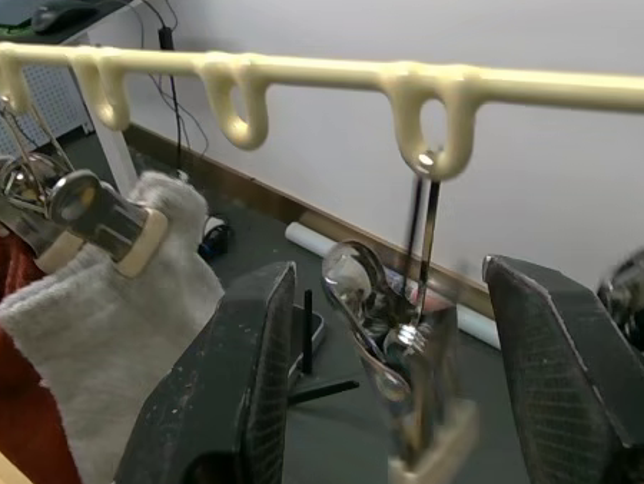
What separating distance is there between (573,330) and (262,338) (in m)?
0.040

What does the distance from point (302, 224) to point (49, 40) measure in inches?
26.35

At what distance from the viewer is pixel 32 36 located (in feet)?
2.939

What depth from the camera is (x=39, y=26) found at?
89.0cm

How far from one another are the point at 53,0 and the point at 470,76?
108.7cm

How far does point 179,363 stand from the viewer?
0.239 ft

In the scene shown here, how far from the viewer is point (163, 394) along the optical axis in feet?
0.225

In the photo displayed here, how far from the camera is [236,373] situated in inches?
2.68

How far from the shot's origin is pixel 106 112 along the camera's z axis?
15.2cm

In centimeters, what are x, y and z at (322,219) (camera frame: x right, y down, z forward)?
(0.3, -5.3, 130.8)

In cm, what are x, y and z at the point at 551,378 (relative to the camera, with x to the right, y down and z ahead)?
(3.0, 1.8, 7.3)

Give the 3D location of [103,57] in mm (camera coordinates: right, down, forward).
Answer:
(-55, -46, 141)

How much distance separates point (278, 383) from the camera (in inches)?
3.15

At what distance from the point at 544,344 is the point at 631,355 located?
1.1 cm

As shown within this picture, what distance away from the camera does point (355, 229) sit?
1.254 metres

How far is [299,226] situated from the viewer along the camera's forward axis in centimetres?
130.4
